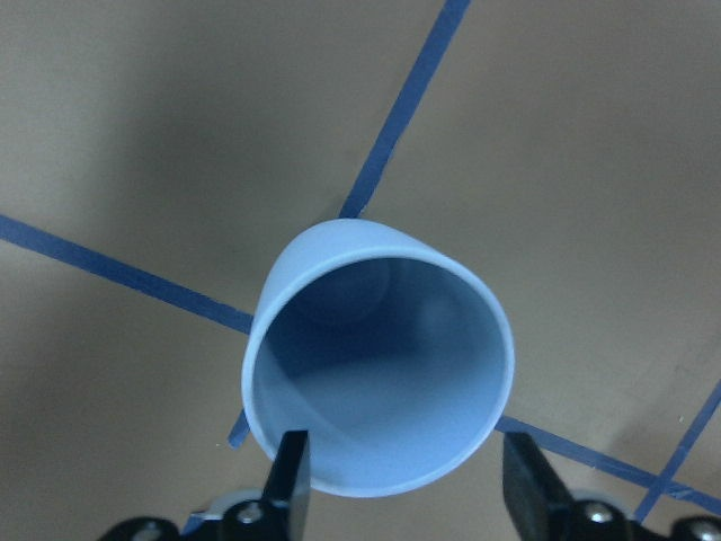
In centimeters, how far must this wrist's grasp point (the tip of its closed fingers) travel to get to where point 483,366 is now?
3.8

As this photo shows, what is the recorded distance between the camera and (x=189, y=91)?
219mm

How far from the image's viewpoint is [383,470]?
0.532 feet

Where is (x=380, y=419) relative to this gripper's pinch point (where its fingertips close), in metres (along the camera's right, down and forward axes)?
(-0.007, -0.005, 0.025)

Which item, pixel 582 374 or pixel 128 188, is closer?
pixel 128 188

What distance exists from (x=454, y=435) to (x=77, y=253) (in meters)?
0.179

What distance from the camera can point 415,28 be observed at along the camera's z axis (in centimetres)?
22.4

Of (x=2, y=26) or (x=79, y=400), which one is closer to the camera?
(x=2, y=26)

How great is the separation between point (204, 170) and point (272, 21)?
68mm

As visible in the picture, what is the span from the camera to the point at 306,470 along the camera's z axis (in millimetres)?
144

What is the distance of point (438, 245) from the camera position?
25.2 centimetres

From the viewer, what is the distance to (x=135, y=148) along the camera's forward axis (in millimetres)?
222

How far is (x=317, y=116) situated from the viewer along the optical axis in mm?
228

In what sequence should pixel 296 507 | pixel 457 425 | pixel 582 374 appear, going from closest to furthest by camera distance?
pixel 296 507, pixel 457 425, pixel 582 374

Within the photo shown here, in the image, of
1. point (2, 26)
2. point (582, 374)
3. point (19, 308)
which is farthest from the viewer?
point (582, 374)

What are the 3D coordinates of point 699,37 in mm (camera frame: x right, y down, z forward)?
(156, -108, 242)

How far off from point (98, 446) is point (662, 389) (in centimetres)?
30.2

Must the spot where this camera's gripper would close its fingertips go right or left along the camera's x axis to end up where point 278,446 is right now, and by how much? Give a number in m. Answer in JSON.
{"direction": "left", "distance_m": 0.037}

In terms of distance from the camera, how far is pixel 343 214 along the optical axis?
24.2 cm

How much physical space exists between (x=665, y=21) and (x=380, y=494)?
0.239 meters

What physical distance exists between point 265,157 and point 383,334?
0.312 ft

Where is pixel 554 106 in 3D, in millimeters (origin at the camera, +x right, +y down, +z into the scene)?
(88, -76, 241)

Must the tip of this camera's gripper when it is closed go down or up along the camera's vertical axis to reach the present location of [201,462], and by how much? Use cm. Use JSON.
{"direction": "down", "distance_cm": 4.0}

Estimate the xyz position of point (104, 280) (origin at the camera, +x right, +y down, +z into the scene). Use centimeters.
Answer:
(-11.8, 0.5, 23.5)

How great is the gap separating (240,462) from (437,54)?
220 millimetres

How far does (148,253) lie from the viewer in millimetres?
234

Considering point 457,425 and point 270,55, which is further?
point 270,55
